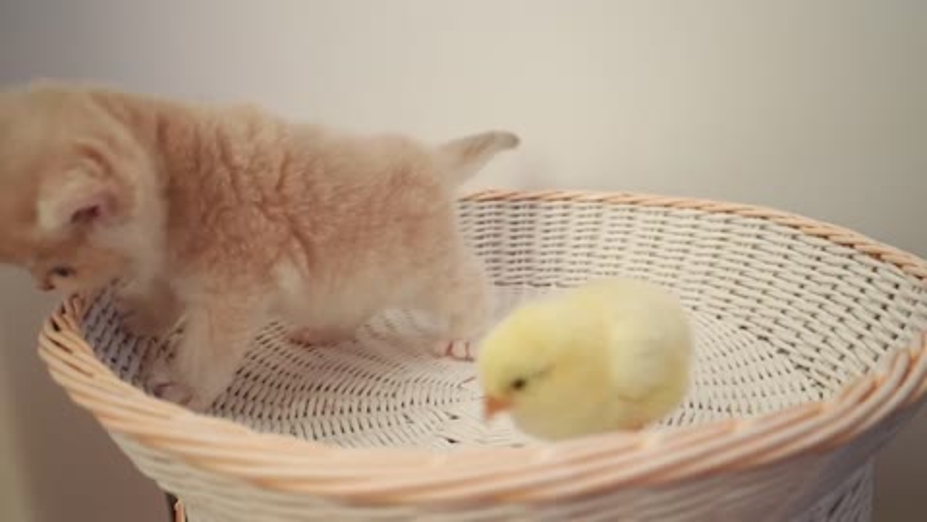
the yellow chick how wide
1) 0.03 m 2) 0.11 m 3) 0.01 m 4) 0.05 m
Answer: 4) 0.05 m
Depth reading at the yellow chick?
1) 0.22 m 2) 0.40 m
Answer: 2) 0.40 m
